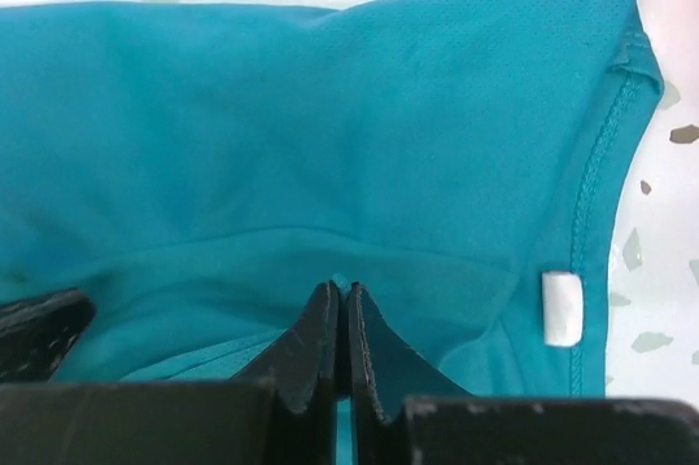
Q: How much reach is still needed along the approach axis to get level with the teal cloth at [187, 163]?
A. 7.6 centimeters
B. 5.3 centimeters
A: B
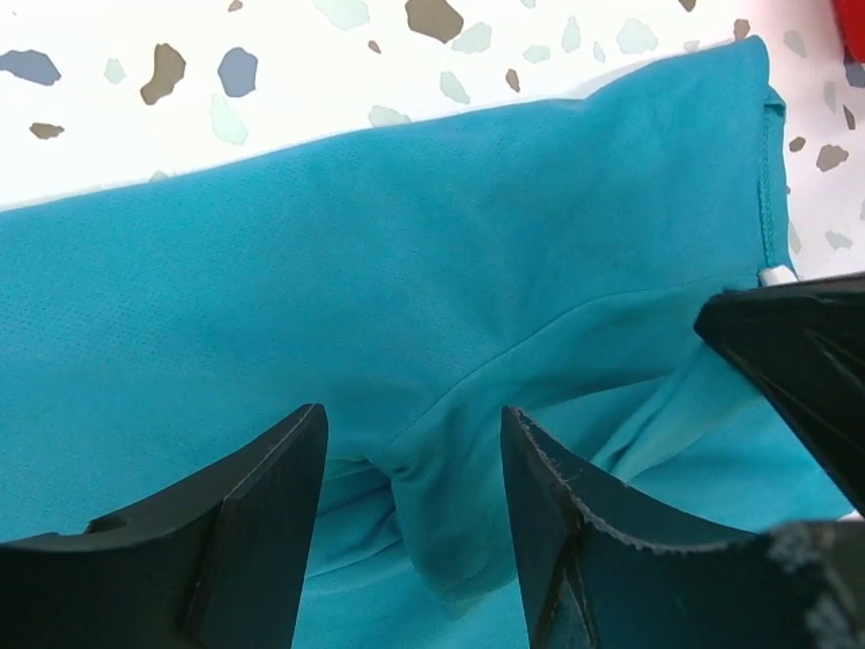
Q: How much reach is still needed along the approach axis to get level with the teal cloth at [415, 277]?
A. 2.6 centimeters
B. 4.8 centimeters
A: B
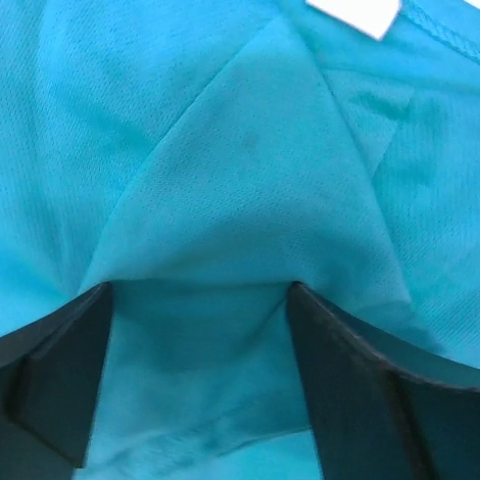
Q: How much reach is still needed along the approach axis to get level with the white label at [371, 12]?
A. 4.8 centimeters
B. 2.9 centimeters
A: A
